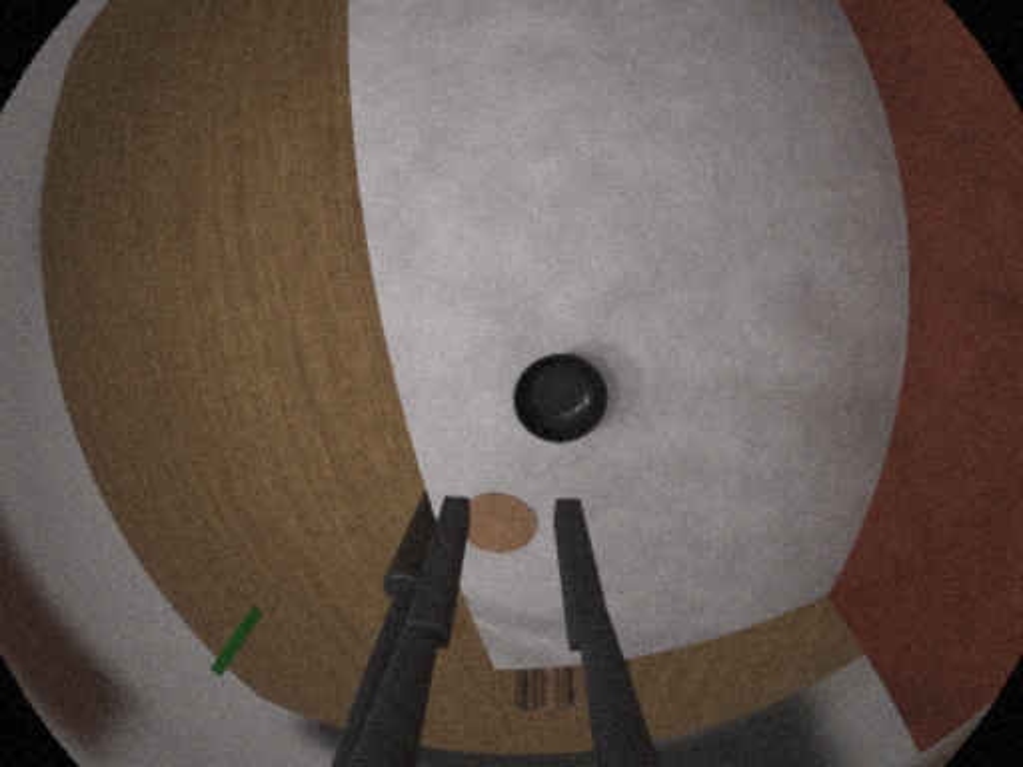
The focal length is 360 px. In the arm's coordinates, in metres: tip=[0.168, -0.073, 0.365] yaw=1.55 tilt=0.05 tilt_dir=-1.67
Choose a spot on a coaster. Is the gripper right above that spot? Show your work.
Coaster: pixel (500, 522)
Spot straight below the gripper: (528, 328)
Offset right in the picture ≈ -0.028 m
Offset up in the picture ≈ -0.249 m
Picture right, in the arm's axes = (cos(yaw), sin(yaw)) = (cos(1.55), sin(1.55)) = (0.021, 1.000)
Picture up, in the arm's axes = (-sin(yaw), cos(yaw)) = (-1.000, 0.021)
Move = offset right * picture right + offset up * picture up = -0.028 * (0.021, 1.000) + (-0.249) * (-1.000, 0.021) = (0.248, -0.033) m
Target = tip + move = (0.168, -0.073) + (0.248, -0.033) = (0.416, -0.106) m
Length of the move = sqrt(0.248^2 + (-0.033)^2) = 0.250 m
Lined up (within 0.02 m)? 0.250 >= 0.02, so no
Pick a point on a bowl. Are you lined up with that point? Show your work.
Bowl: pixel (560, 398)
Spot straight below the gripper: (528, 328)
Offset right in the picture ≈ 0.037 m
Offset up in the picture ≈ -0.074 m
Picture right, in the arm's axes = (cos(yaw), sin(yaw)) = (cos(1.55), sin(1.55)) = (0.021, 1.000)
Picture up, in the arm's axes = (-sin(yaw), cos(yaw)) = (-1.000, 0.021)
Move = offset right * picture right + offset up * picture up = 0.037 * (0.021, 1.000) + (-0.074) * (-1.000, 0.021) = (0.075, 0.035) m
Target = tip + move = (0.168, -0.073) + (0.075, 0.035) = (0.243, -0.038) m
Length of the move = sqrt(0.075^2 + 0.035^2) = 0.083 m
Lined up (within 0.02 m)? 0.083 >= 0.02, so no
